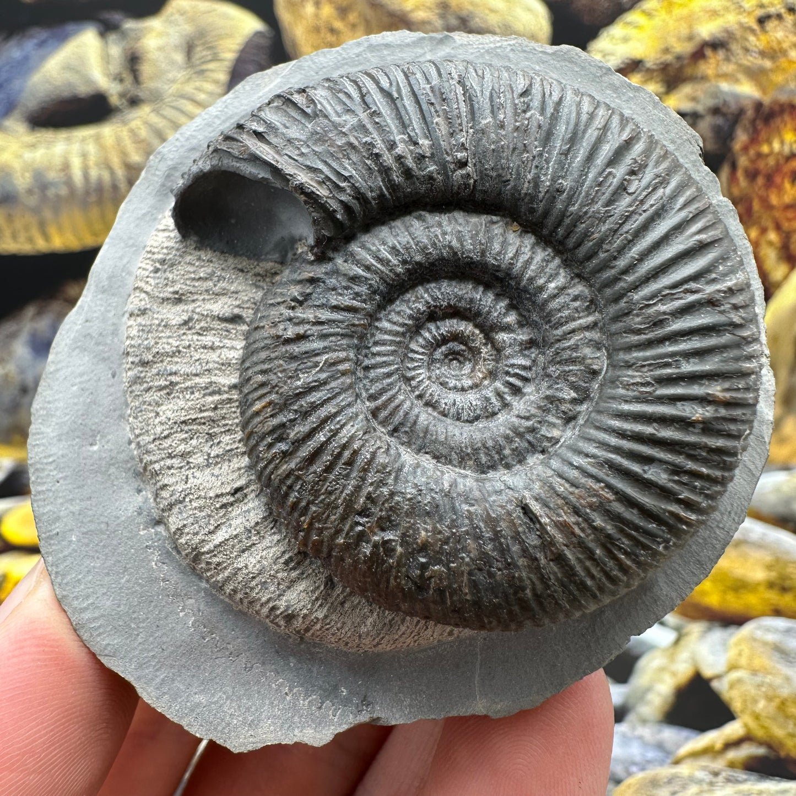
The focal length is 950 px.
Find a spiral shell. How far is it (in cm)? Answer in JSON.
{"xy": [445, 352], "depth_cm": 10.4}
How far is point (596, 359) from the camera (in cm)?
10.2
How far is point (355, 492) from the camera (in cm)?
10.1
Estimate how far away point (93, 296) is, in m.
0.13
